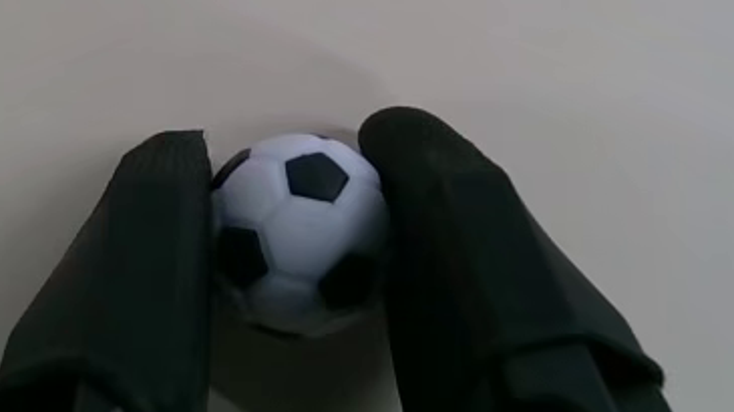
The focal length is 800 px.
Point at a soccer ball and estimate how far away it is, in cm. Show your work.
Location: (302, 234)
Edges: (300, 133), (300, 336)
Apparent span = 336 - 133 = 203 px
Real span ≈ 2.1 cm
Distance = focal length · real span / apparent span = 800 · 2.1 / 203 = 8.3 cm
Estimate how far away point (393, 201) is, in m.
0.08
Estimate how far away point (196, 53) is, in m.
0.11
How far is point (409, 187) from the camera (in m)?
0.08
